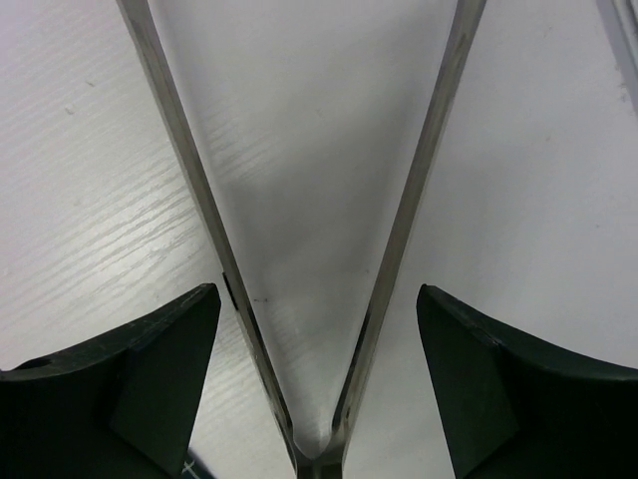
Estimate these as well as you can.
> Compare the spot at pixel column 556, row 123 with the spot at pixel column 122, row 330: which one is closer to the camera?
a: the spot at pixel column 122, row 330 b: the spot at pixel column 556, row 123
a
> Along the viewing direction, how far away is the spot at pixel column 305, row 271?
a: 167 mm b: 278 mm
a
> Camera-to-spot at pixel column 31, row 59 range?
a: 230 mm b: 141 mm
b
